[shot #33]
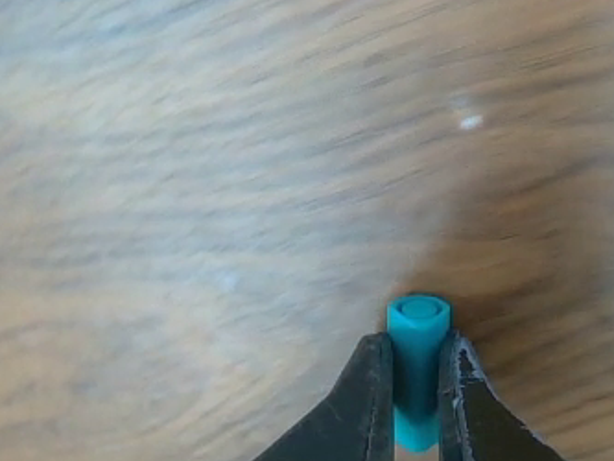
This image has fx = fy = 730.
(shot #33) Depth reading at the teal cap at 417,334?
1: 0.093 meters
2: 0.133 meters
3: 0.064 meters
2
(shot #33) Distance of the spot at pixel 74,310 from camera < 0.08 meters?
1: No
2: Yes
1
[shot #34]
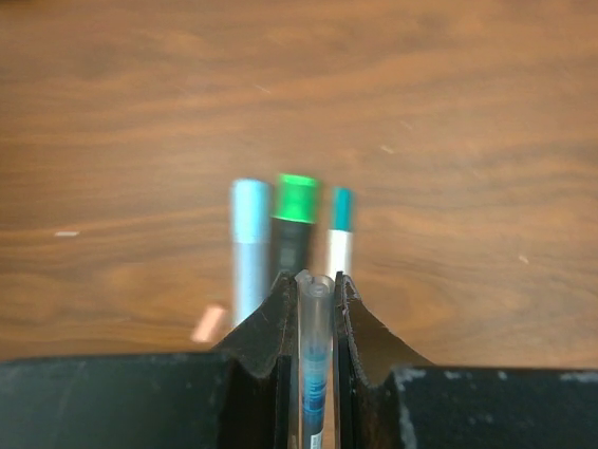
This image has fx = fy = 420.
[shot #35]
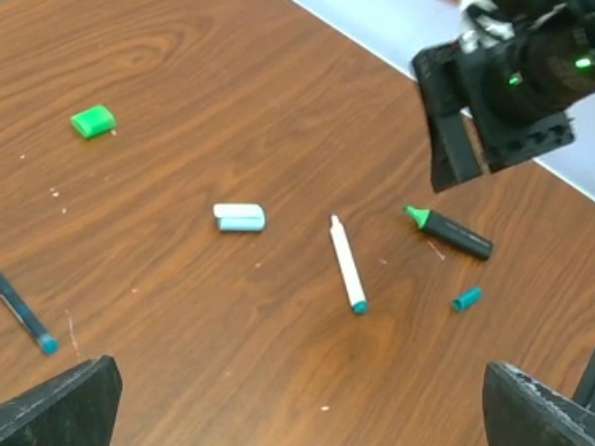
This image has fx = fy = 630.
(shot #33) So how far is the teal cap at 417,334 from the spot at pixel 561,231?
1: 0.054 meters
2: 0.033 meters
2
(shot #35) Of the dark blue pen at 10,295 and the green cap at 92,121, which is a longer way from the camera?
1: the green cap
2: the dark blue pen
1
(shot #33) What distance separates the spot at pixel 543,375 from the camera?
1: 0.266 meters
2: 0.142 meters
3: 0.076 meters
2
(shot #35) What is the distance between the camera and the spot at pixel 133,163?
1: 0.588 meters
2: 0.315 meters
1
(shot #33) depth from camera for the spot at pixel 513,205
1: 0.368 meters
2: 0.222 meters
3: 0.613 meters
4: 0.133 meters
4
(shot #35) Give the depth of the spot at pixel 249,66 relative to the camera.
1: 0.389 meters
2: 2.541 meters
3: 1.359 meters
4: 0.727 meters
4
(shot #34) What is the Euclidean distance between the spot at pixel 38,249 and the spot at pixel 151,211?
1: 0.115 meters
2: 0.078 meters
1
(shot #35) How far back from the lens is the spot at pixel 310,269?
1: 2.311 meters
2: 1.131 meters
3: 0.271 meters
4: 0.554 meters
4
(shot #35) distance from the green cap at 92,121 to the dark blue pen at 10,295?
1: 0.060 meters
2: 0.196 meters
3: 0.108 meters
2
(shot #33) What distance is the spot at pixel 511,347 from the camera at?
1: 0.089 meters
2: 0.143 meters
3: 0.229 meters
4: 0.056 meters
2
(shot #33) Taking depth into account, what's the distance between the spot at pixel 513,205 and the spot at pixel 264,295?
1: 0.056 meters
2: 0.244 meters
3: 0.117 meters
1
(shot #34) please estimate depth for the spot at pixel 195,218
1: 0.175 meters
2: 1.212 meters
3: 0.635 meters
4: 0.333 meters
4
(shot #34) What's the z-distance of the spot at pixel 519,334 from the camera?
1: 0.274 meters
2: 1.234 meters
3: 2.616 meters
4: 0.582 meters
1
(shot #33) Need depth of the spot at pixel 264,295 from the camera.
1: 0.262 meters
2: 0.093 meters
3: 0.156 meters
3
